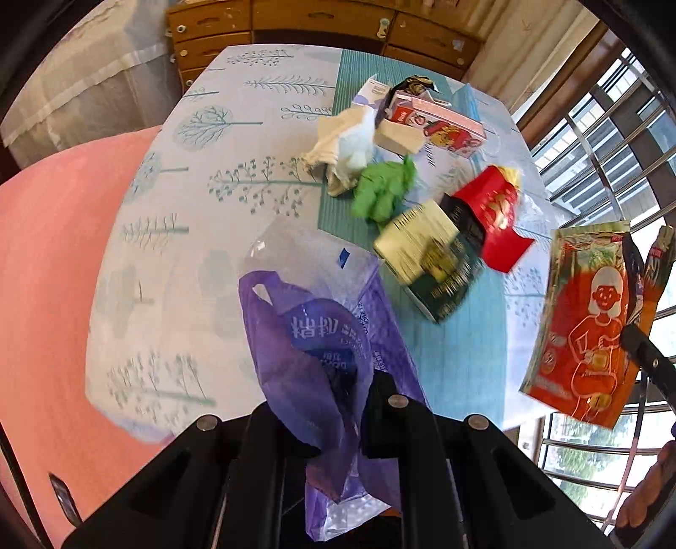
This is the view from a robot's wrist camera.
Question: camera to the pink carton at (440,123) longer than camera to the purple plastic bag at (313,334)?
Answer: yes

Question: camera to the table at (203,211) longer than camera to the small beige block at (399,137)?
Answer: no

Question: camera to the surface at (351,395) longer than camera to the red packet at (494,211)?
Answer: no

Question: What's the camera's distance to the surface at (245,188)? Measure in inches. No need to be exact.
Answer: 10 inches

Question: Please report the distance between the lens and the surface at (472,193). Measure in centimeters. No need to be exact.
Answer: 26 centimeters

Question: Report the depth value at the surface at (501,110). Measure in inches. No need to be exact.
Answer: 16 inches

